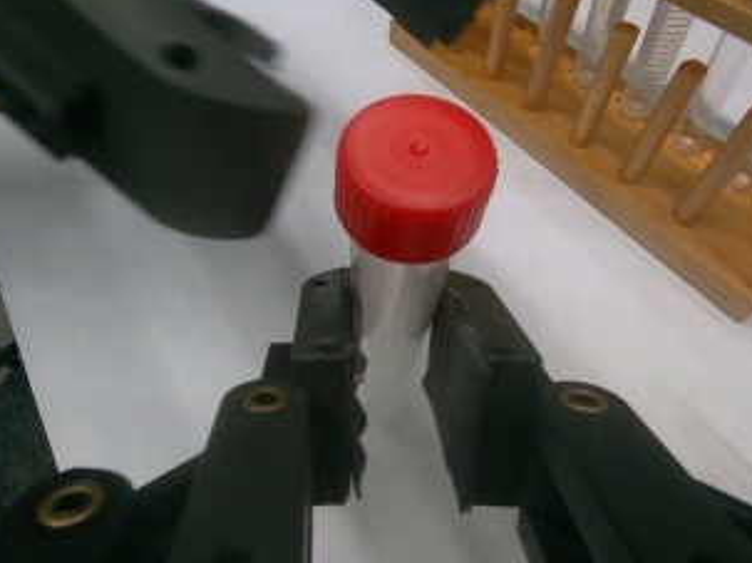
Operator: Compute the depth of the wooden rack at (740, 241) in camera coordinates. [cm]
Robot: Roughly 22.3cm.
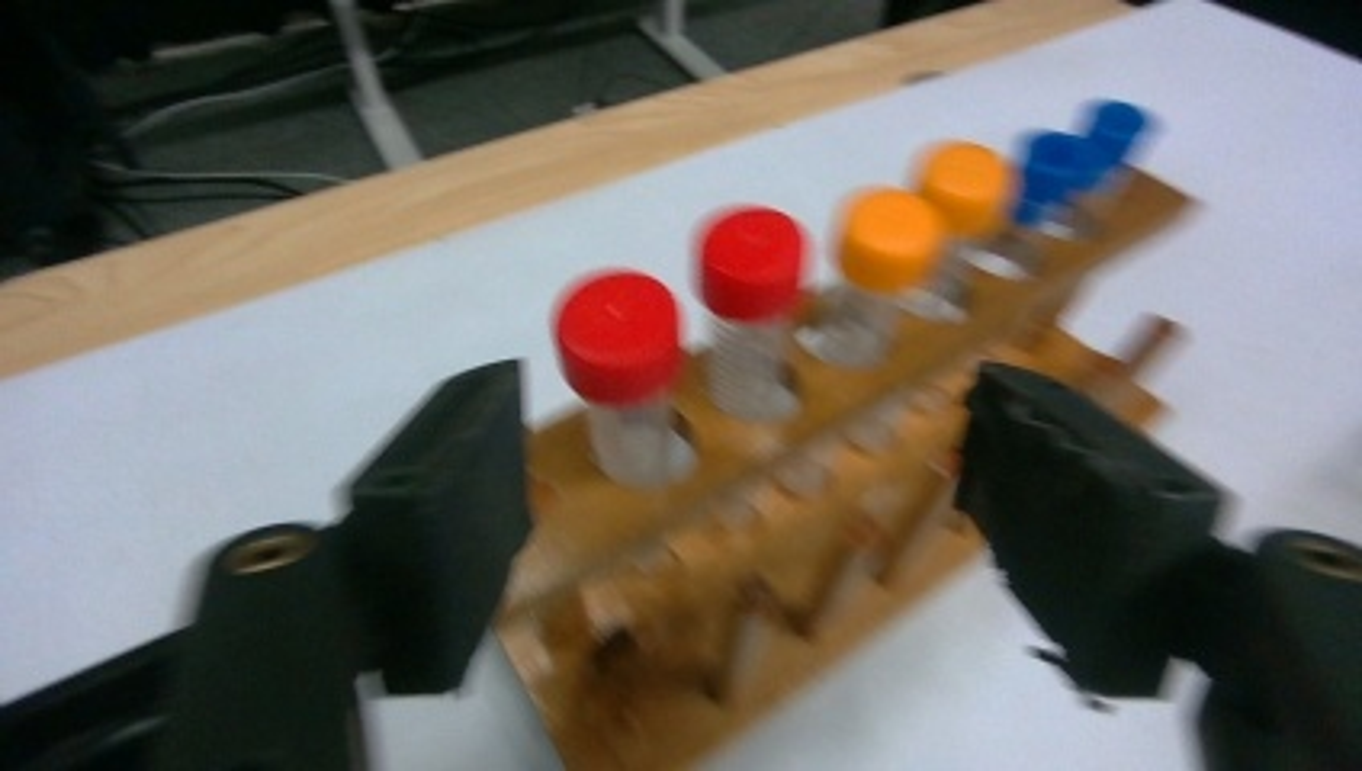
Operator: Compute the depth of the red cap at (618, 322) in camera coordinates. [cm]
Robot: Roughly 11.5cm.
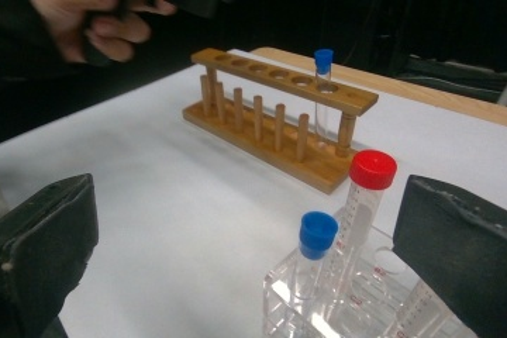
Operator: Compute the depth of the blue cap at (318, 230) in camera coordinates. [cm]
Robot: Roughly 13.8cm.
